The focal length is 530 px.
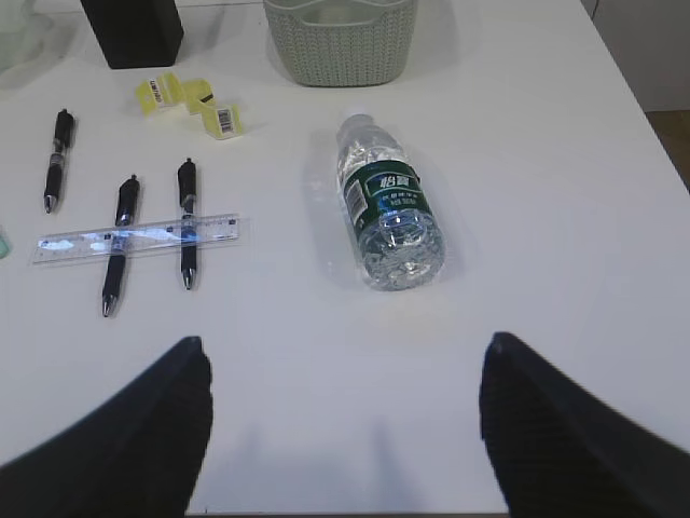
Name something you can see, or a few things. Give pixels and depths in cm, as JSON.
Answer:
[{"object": "bottle", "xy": [389, 206], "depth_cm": 36.9}, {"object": "basket", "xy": [340, 37], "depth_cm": 49.7}]

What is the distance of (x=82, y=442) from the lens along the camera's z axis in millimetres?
76

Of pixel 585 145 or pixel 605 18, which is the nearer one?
pixel 585 145

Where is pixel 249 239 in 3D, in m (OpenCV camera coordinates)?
(-0.080, 0.000, 0.434)

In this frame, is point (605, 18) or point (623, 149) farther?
point (605, 18)

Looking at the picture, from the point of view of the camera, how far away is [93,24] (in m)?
0.562

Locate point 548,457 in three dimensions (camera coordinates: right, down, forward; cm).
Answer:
(3.2, 3.5, 8.5)

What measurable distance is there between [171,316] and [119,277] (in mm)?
56

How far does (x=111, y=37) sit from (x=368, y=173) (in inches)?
14.36

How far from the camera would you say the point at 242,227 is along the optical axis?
44.2cm

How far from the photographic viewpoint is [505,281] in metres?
0.393

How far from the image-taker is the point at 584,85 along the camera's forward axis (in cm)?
53.3

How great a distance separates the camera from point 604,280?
0.389 m

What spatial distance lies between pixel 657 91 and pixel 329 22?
1312 mm

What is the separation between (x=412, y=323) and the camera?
14.80 inches

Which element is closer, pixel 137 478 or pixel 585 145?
pixel 137 478

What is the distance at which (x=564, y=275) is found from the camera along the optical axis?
39.4 cm

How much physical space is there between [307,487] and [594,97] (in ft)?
1.445
